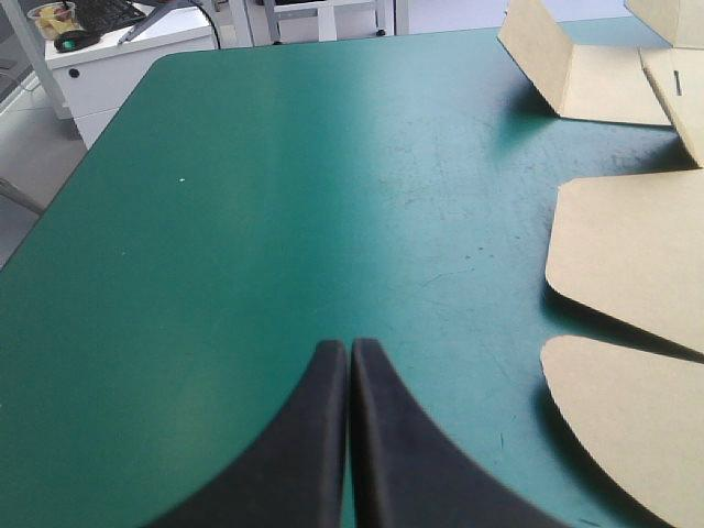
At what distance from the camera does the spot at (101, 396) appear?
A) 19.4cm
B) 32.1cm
B
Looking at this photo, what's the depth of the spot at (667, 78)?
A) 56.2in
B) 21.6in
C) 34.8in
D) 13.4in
B
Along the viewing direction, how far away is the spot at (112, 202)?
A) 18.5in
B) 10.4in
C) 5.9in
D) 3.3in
A
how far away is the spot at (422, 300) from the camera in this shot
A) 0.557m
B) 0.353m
B
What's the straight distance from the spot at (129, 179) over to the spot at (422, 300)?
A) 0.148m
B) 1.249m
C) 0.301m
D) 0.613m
C
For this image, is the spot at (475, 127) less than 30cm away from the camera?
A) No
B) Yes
A
